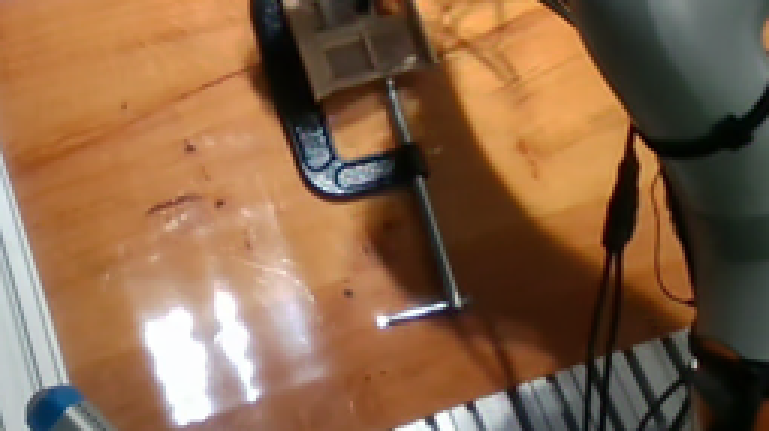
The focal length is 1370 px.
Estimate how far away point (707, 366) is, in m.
0.982
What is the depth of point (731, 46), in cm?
88.6
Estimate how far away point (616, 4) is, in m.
0.884
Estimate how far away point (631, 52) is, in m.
0.895
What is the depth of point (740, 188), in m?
0.930
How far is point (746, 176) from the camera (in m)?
0.924
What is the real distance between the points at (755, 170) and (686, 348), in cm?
16.6
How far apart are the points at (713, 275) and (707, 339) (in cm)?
4.7
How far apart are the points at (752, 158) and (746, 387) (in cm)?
16.5
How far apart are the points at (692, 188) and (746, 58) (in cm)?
11.2
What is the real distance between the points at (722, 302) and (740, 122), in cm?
14.3
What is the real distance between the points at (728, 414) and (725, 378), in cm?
2.5
